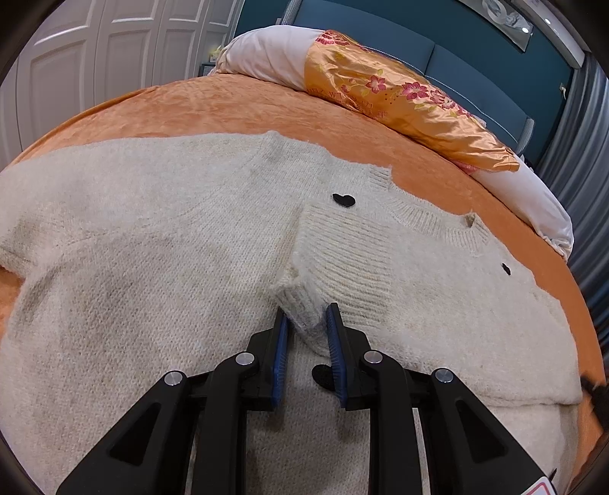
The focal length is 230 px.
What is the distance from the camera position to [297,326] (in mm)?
103

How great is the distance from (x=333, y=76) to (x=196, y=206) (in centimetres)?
67.1

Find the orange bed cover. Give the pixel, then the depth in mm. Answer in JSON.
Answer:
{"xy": [190, 110], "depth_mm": 276}

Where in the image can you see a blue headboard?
[455, 61]

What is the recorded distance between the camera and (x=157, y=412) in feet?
0.158

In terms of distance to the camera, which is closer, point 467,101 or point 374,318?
point 374,318

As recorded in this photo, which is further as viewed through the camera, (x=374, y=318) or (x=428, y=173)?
(x=428, y=173)

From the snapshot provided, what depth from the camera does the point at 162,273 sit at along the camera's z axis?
0.096 m

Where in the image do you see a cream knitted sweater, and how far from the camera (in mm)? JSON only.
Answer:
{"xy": [152, 248], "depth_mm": 104}

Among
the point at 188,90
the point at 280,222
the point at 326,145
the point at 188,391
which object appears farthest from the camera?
the point at 188,90

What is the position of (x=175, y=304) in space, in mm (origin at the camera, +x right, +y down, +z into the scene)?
(-57, 21, 90)

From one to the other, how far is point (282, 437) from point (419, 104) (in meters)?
0.755

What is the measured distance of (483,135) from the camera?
493mm

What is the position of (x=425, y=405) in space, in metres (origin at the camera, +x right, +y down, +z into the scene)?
(0.040, 0.050, 0.060)

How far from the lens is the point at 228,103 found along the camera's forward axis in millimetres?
337

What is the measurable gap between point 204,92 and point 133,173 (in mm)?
368

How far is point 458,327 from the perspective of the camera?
0.423ft

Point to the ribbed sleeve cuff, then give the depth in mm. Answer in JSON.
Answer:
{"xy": [301, 301], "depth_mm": 105}

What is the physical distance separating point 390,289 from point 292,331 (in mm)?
66

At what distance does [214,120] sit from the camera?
26.4 centimetres

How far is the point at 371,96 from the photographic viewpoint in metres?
0.562
